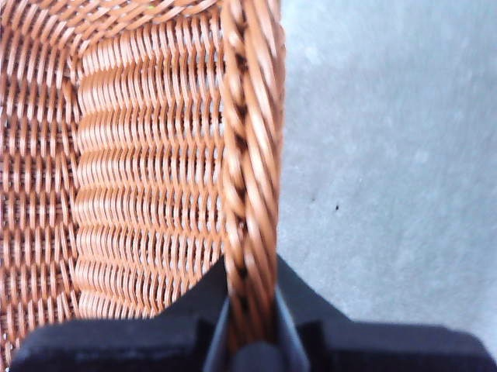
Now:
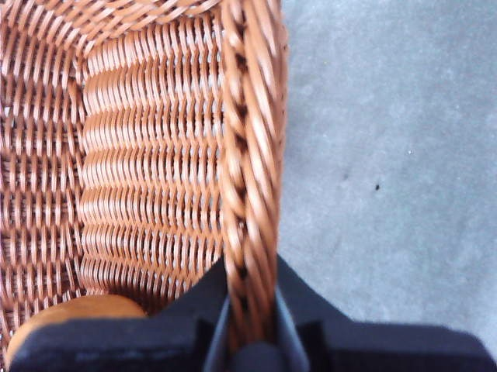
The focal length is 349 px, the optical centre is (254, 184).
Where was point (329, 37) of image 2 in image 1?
[299, 92]
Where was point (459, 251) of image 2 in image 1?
[398, 255]
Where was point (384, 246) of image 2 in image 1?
[343, 254]
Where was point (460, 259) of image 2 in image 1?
[398, 261]
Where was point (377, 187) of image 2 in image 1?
[337, 208]
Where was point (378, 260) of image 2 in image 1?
[338, 264]
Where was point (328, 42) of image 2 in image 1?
[298, 95]
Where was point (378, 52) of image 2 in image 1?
[336, 104]
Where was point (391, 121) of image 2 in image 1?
[347, 156]
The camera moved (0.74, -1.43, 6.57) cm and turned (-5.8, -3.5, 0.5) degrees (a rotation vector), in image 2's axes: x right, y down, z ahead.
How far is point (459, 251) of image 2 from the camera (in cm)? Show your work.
In image 1: (398, 255)
Lens distortion: small
Without the rotation = (398, 255) rotated by (5.8, 3.5, -0.5) degrees = (422, 219)
Shift in x = 422 - 459 = -37 px
Pixels from centre = 422 - 254 = 168 px
Depth = (focal length × move right - pixels from centre × move ahead) / shift = (349 × 0.74 - 168 × 6.57) / (-37) = (258.26 - 1103.76) / (-37) = -845.5 / (-37) = 22.9 cm
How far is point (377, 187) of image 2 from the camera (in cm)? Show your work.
In image 1: (337, 208)
Lens distortion: small
Without the rotation = (337, 208) rotated by (5.8, 3.5, -0.5) degrees = (360, 172)
Shift in x = 360 - 377 = -17 px
Pixels from centre = 360 - 254 = 106 px
Depth = (focal length × move right - pixels from centre × move ahead) / shift = (349 × 0.74 - 106 × 6.57) / (-17) = (258.26 - 696.42) / (-17) = -438.16 / (-17) = 25.8 cm
